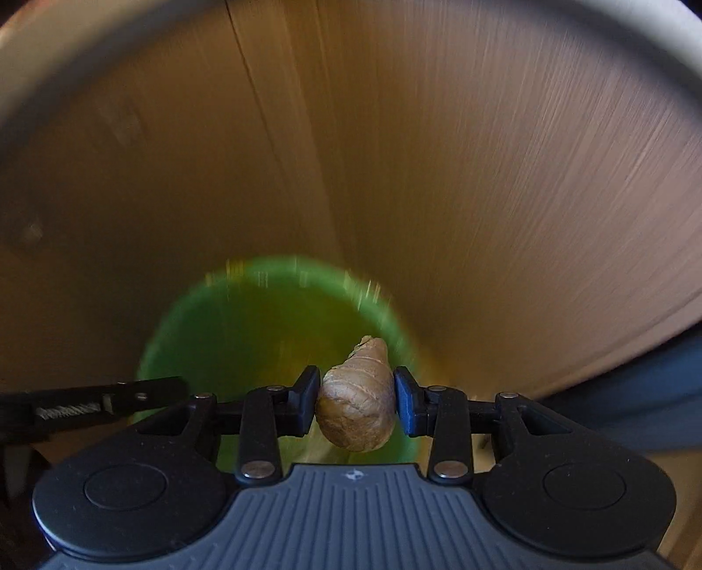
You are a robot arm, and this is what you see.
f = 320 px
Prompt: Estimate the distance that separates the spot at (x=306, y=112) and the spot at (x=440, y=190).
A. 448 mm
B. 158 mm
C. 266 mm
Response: B.

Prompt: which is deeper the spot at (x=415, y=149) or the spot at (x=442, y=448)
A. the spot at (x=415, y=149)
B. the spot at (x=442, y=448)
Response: A.

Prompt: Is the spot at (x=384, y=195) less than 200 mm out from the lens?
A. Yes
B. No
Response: B.

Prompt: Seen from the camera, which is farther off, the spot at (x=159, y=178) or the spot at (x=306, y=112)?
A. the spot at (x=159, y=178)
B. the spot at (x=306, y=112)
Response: B.

